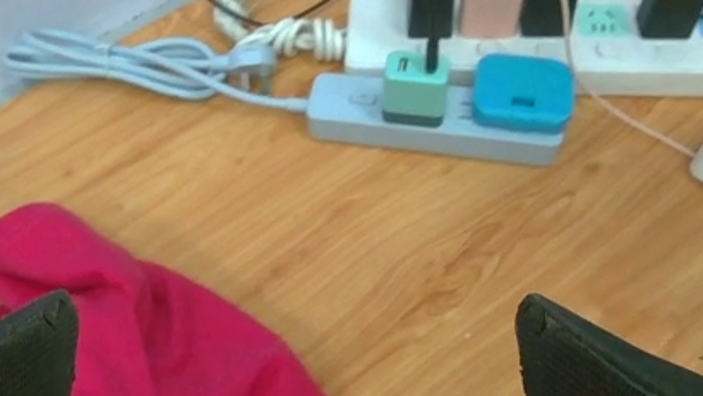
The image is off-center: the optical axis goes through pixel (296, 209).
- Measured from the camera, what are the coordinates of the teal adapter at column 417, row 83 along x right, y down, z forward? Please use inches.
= [3.0, -3.1, 18.4]
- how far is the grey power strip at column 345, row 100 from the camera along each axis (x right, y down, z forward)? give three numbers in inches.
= [1.4, -3.0, 20.5]
